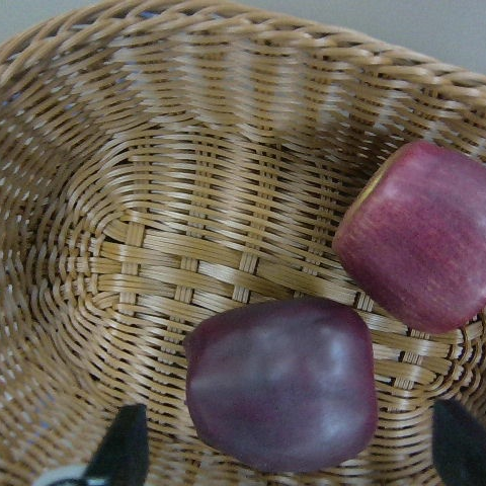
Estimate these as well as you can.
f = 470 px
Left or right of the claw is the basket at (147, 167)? left
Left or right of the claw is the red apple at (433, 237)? right
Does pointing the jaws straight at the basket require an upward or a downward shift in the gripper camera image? up
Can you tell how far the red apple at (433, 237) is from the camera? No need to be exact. 0.18 m
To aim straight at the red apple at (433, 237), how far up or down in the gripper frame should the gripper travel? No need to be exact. 0.06 m up
